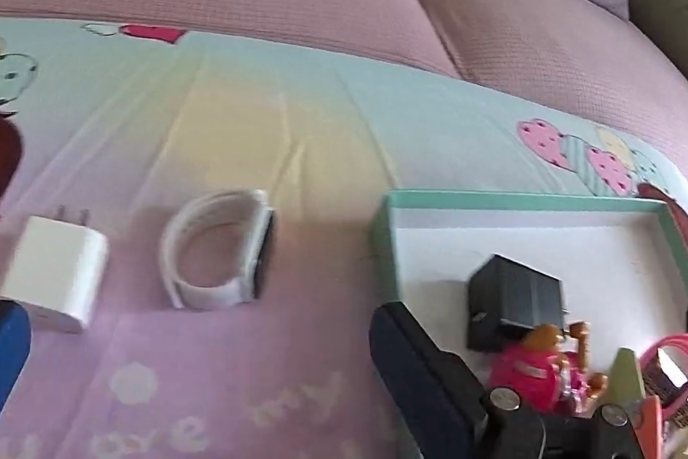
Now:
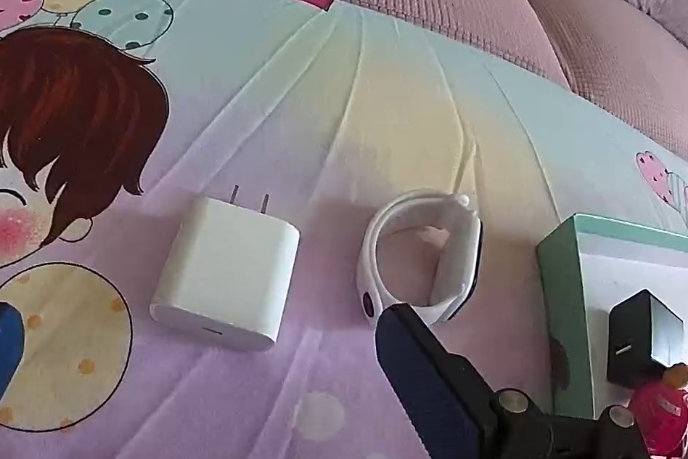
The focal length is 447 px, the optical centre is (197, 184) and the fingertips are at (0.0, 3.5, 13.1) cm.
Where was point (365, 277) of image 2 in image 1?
[162, 268]
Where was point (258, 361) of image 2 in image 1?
[82, 341]
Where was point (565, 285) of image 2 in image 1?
[388, 260]
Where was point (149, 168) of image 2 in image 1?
[5, 199]
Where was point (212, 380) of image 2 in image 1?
[48, 357]
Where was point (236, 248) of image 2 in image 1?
[48, 253]
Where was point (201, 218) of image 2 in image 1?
[23, 233]
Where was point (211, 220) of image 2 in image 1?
[30, 234]
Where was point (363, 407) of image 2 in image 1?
[175, 376]
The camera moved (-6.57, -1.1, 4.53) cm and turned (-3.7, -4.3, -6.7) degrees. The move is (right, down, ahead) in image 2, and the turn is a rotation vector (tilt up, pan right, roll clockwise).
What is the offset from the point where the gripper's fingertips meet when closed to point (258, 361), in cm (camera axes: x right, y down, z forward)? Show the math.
In image 1: (82, 341)
Lens distortion: too large to triangulate
Estimated depth ≈ 14.9 cm
Right of the camera ≈ 2.2 cm
Down from the camera ≈ 6.3 cm
From the fingertips = (right, down, depth) - fingertips = (2.2, 6.3, 14.9) - (0.0, 3.5, 13.1) = (2.2, 2.8, 1.8) cm
Between the fingers? no
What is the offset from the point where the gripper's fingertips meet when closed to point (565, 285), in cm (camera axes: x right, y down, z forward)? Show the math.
In image 1: (388, 260)
Lens distortion: too large to triangulate
Estimated depth ≈ 14.6 cm
Right of the camera ≈ 16.6 cm
Down from the camera ≈ 4.6 cm
From the fingertips = (right, down, depth) - fingertips = (16.6, 4.6, 14.6) - (0.0, 3.5, 13.1) = (16.6, 1.1, 1.5) cm
Between the fingers? no
